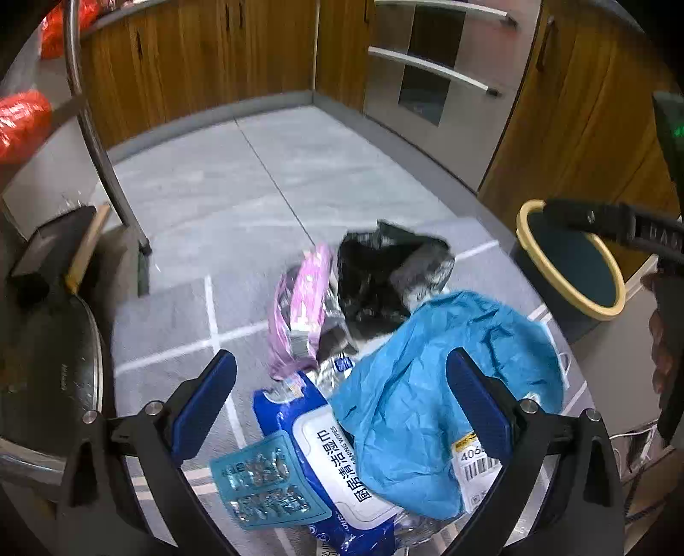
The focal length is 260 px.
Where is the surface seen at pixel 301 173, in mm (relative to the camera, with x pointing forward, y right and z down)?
(791, -120, -345)

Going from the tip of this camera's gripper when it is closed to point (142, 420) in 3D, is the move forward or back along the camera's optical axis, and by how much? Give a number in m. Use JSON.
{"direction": "back", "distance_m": 0.077}

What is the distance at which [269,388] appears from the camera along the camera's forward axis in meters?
0.189

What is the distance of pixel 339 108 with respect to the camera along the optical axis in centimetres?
103.1

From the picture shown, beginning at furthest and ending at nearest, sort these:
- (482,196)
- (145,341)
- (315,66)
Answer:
1. (315,66)
2. (482,196)
3. (145,341)

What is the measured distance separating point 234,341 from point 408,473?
18.4 cm

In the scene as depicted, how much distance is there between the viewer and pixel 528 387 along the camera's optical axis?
0.440ft

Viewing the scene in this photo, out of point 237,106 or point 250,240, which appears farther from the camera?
point 237,106

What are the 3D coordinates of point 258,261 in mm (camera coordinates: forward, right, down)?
(575, -181, -45)

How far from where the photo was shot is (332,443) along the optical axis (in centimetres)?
15.3

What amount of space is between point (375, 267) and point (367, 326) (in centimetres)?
6.3

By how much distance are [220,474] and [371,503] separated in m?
0.119

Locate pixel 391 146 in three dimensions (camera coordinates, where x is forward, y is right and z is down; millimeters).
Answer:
(856, 191, -490)

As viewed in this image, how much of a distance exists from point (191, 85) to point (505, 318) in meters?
1.378

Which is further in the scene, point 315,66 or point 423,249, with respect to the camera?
point 315,66

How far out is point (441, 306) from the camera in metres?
0.201

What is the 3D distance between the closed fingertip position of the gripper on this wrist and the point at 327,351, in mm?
95

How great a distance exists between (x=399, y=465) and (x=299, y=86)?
1.504 m

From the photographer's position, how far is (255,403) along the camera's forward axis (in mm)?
178

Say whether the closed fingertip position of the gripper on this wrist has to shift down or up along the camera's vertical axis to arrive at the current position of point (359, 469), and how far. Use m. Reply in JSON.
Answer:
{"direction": "down", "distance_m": 0.074}

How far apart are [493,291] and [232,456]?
32.1 centimetres

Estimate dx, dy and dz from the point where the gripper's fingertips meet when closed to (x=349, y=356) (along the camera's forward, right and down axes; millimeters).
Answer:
(80, 9, 27)

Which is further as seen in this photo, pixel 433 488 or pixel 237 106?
pixel 237 106

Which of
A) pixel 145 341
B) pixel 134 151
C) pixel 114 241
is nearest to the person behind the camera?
pixel 145 341

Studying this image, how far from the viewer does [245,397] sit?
200 mm

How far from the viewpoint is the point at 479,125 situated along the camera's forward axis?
509 millimetres

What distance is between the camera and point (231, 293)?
0.842 feet
